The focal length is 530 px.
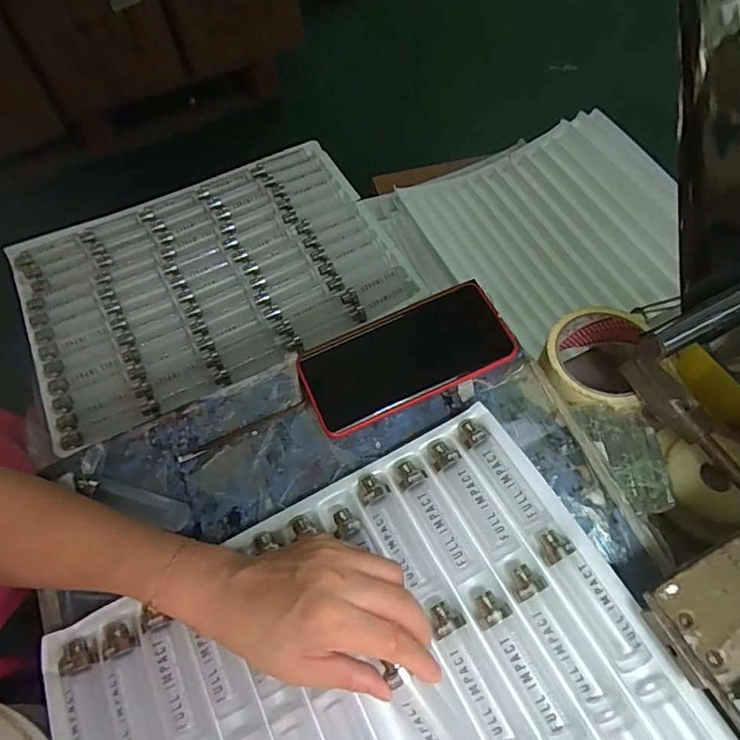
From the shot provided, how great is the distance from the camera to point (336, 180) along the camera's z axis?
0.774m

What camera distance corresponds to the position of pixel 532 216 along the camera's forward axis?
0.939m

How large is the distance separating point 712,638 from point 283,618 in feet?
0.723

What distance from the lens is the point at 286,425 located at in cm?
40.7

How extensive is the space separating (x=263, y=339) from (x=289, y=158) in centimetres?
32.6

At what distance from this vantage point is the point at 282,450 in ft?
1.306

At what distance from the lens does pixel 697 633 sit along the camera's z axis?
0.267 meters

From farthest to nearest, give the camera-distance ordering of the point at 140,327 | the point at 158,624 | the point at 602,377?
the point at 140,327
the point at 602,377
the point at 158,624

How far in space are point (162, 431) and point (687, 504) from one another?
412 millimetres

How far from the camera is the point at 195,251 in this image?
0.708 meters

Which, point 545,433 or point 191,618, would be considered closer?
point 191,618

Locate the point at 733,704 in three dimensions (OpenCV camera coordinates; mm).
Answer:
(175, 161, 250)

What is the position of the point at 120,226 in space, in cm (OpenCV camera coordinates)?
(-35.1, -20.2, 74.6)

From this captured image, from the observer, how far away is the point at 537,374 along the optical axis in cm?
39.8

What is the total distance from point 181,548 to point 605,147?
2.966 ft

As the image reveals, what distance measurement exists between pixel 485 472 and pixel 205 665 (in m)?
0.211

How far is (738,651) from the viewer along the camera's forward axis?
262 millimetres

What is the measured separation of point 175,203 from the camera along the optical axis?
29.93 inches

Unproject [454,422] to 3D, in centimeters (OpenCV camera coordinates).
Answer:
(6.2, 3.9, 38.3)

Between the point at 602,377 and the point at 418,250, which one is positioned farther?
the point at 418,250

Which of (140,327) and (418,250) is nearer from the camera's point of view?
(140,327)

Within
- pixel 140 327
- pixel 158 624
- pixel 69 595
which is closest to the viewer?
pixel 158 624

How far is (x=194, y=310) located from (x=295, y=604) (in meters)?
0.480
